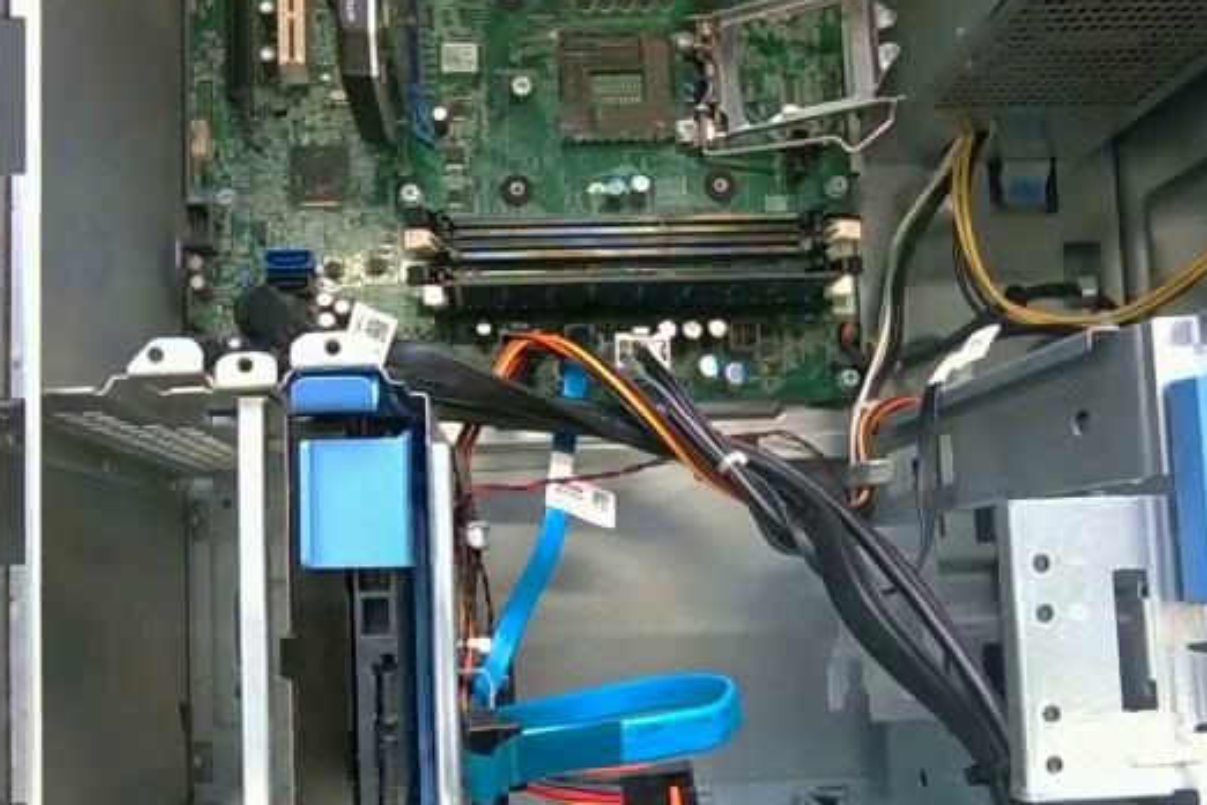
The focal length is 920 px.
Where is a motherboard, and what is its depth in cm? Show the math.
Location: (442, 139)
Edge pixels: (190, 179), (854, 179)
Apparent span = 854 − 190 = 664 px
Real span ≈ 24.3 cm
Depth = focal length × real span / apparent span = 920 × 24.3 / 664 = 33.7 cm
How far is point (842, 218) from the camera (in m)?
0.321
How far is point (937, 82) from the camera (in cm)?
29.4
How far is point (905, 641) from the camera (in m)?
0.221
